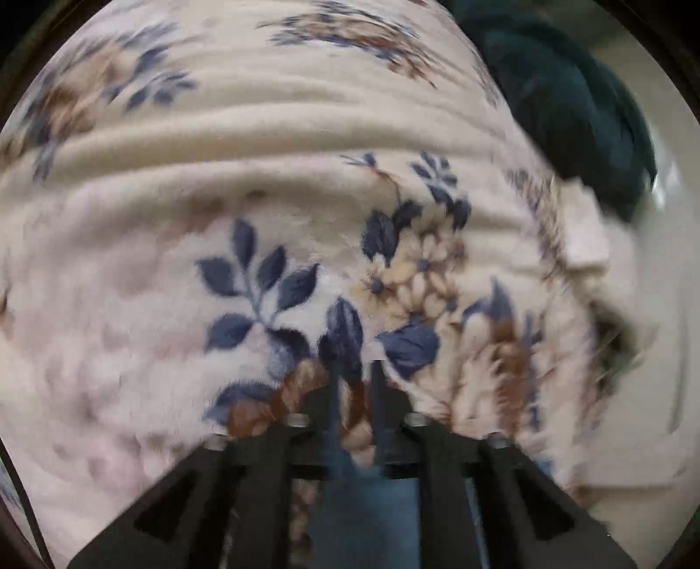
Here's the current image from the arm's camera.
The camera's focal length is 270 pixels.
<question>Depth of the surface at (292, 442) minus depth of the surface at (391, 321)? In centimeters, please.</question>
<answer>Approx. -10.5cm</answer>
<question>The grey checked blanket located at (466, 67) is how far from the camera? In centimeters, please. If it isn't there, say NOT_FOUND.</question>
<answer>NOT_FOUND</answer>
